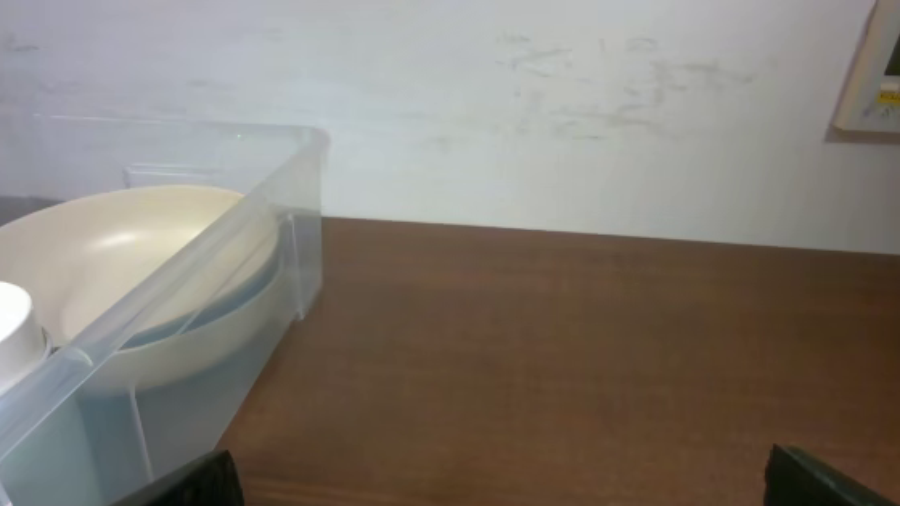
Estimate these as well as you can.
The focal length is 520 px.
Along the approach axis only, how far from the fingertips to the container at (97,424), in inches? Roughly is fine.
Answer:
4 in
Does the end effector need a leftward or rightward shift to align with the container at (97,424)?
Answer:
Left
